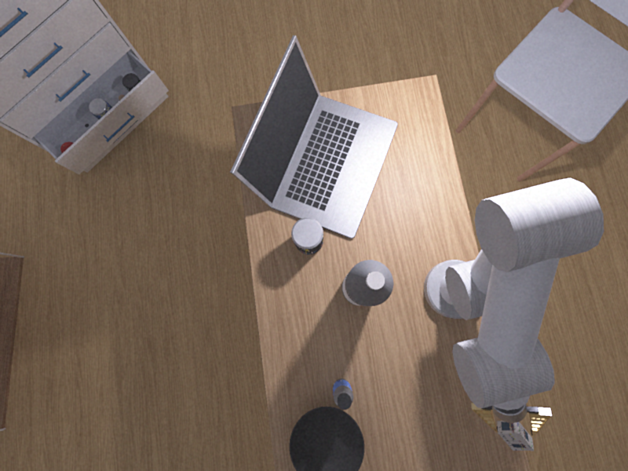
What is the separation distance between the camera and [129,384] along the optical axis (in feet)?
5.466

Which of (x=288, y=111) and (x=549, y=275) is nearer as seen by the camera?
(x=549, y=275)

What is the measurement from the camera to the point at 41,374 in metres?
1.686

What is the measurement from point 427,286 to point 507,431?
13.08 inches

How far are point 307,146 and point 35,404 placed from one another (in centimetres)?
175.0

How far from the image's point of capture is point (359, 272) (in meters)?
0.670

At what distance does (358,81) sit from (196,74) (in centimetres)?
86.3

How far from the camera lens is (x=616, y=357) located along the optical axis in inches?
63.87

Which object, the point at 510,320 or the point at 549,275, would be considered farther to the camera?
the point at 510,320

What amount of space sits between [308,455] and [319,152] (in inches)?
29.36

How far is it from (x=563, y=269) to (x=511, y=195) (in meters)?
1.508

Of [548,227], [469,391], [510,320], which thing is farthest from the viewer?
[469,391]

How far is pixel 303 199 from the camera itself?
3.130 feet

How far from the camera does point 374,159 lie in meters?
0.969

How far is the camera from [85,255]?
178.3 centimetres

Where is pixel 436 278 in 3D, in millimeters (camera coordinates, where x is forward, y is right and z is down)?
(885, 297, 104)

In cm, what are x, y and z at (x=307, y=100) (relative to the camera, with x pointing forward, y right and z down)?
(95.0, -1.7, -35.2)

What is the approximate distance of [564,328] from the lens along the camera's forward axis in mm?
1652

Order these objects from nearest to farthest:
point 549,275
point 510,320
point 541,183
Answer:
point 549,275
point 510,320
point 541,183

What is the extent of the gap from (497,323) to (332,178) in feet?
1.786

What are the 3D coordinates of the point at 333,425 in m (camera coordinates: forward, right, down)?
(0.860, 0.045, 0.450)

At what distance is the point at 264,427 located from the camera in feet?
5.297
